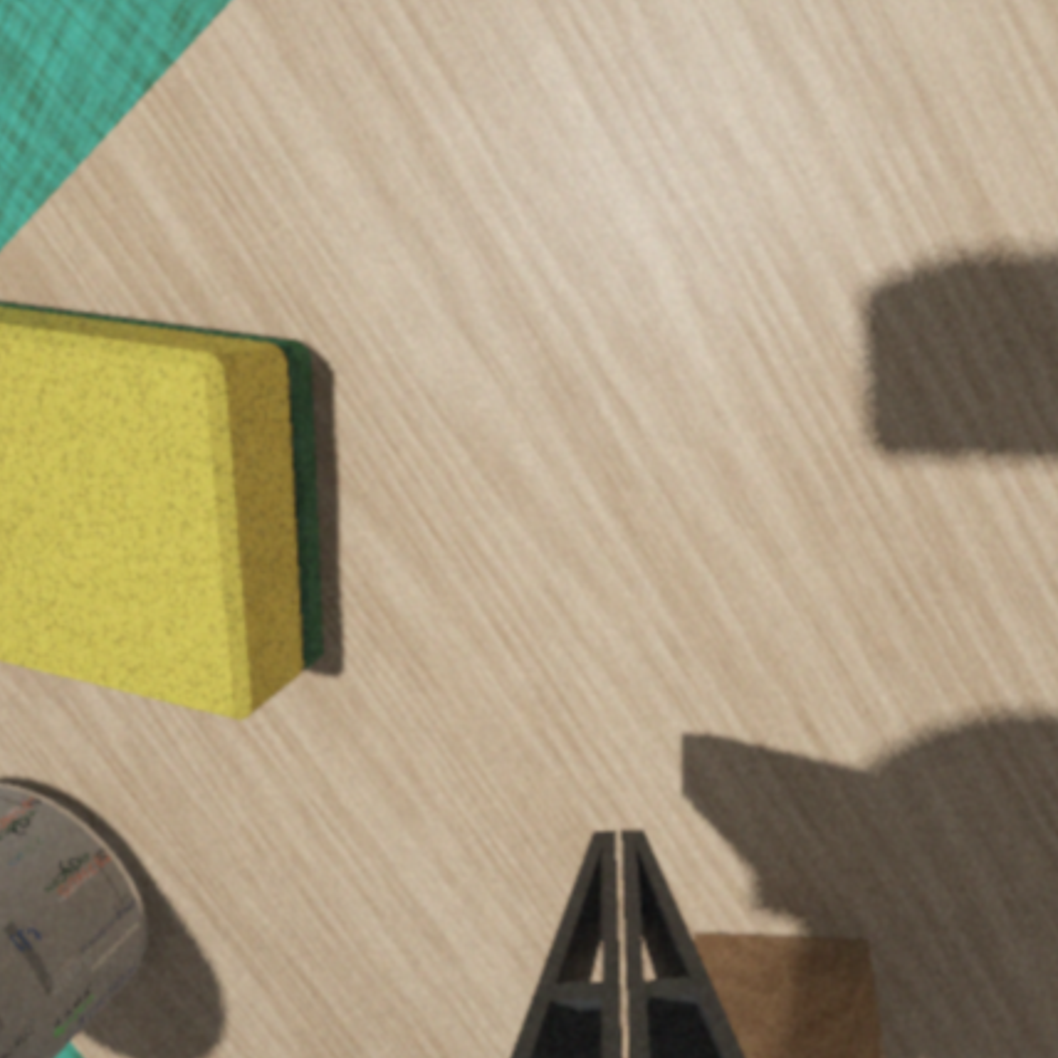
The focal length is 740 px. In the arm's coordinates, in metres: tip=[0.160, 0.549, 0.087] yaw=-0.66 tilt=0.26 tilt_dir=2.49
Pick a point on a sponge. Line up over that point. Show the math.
Sponge: pixel (122, 500)
Where the gripper would land: (661, 731)
Offset right in the picture ~ -0.087 m
Offset up in the picture ~ 0.049 m
Picture right, in the arm's axes = (cos(yaw), sin(yaw)) = (cos(-0.66), sin(-0.66)) = (0.790, -0.613)
Picture up, in the arm's axes = (-sin(yaw), cos(yaw)) = (0.613, 0.790)
Move = offset right * picture right + offset up * picture up = -0.087 * (0.790, -0.613) + 0.049 * (0.613, 0.790) = (-0.039, 0.092) m
Target = tip + move = (0.160, 0.549) + (-0.039, 0.092) = (0.121, 0.641) m
Length of the move = sqrt((-0.039)**2 + 0.092**2) = 0.100 m
Lined up to begin with (within 0.02 m)? 0.100 >= 0.02, so no
